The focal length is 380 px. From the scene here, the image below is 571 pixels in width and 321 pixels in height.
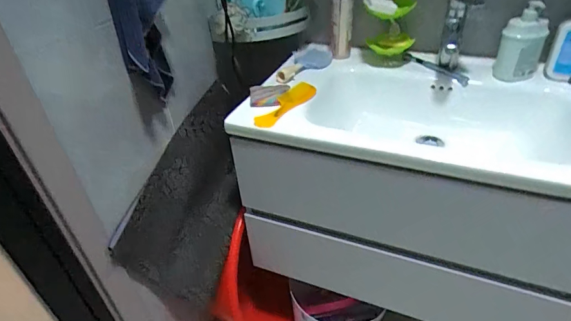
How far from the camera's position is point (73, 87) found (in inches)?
33.58

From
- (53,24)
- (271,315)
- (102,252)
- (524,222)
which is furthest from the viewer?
(271,315)

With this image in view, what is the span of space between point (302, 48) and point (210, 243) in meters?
0.577

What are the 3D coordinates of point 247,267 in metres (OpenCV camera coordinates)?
(-0.106, 0.298, 1.044)

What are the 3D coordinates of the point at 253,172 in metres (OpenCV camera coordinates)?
(-0.074, 0.028, 0.869)

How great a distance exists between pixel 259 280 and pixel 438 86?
70.1cm

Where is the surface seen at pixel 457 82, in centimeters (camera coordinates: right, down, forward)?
(38.9, -17.6, 85.3)

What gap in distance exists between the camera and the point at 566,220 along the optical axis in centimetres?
60.3

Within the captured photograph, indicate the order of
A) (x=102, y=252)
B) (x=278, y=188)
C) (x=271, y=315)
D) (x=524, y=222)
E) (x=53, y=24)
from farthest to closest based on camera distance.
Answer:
(x=271, y=315), (x=278, y=188), (x=102, y=252), (x=53, y=24), (x=524, y=222)

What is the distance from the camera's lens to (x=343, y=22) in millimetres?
918

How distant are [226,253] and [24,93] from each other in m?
0.585

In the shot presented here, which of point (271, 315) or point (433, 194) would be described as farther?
point (271, 315)

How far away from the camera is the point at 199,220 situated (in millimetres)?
957

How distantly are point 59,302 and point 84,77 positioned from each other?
1.556 feet

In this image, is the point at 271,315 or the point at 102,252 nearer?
the point at 102,252

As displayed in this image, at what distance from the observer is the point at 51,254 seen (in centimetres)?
70.9

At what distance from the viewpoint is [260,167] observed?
846 millimetres

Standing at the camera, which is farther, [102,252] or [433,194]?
[102,252]

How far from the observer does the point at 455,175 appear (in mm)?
619

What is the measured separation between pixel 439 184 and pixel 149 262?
26.33 inches

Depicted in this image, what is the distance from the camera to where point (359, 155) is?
0.673 m

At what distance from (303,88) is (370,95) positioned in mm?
177

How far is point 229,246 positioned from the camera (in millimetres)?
982
